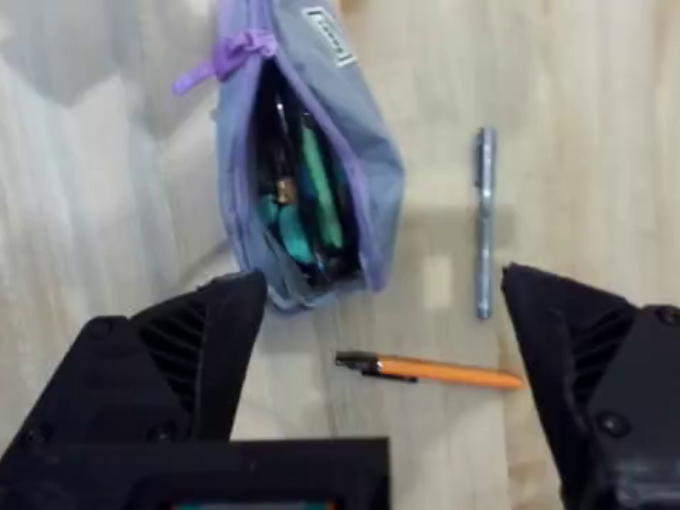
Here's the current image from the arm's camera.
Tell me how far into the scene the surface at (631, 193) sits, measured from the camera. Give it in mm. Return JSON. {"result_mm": 376}
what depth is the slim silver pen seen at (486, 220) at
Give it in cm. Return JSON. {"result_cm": 37.5}
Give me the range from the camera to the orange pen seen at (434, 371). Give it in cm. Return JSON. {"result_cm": 38.8}
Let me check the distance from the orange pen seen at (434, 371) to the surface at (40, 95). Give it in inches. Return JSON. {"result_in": 13.4}
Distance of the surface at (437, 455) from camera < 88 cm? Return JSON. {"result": true}
